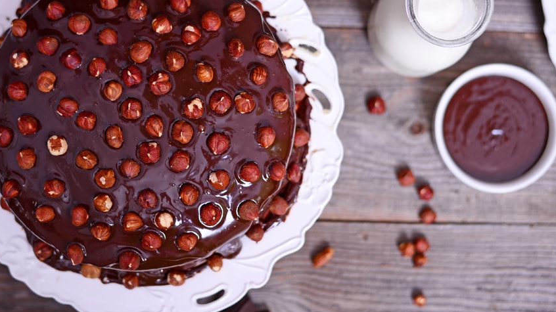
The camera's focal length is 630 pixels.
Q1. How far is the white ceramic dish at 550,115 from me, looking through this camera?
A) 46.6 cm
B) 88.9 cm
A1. A

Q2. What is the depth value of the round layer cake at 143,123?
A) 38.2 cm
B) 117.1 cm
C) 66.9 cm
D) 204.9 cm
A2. A

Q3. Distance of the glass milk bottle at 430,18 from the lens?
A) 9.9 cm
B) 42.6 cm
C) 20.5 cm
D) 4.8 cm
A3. B

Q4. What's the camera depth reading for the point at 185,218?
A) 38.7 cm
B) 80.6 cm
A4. A

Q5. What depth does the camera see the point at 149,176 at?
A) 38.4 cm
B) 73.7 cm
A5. A

